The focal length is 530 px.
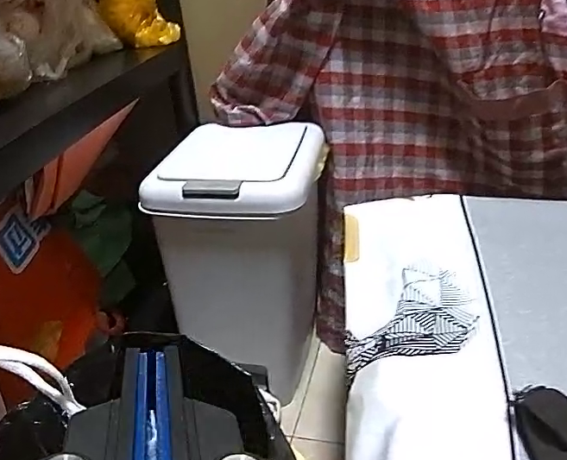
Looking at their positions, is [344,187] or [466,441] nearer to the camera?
[466,441]

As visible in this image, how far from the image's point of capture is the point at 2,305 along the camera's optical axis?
477 mm

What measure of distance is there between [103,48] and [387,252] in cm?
47.5

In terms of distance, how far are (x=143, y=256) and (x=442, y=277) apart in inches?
21.82

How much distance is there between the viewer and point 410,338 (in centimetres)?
39.0

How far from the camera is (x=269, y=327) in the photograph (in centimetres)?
66.9

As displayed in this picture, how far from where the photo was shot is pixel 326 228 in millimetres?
756

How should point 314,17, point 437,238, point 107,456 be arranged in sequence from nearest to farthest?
point 107,456
point 437,238
point 314,17

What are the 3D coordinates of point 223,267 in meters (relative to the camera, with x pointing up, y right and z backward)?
(-0.045, -0.071, -0.625)

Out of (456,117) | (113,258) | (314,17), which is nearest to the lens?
(314,17)

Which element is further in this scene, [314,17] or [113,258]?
[113,258]

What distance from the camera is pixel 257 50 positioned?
2.238 ft

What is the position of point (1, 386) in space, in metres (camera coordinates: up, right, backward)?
(-0.164, -0.284, -0.476)

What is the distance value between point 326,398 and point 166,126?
468mm

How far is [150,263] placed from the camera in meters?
0.870

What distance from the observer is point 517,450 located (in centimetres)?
29.5

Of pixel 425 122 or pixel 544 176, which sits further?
pixel 425 122

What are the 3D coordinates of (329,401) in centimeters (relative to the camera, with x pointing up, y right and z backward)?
(-24.4, 7.3, -74.1)

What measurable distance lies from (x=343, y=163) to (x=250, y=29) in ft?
0.721

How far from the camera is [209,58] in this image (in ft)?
2.440

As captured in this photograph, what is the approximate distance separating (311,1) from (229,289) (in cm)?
37.8

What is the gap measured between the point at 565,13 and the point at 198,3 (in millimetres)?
503

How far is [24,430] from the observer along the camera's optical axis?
30.1 centimetres
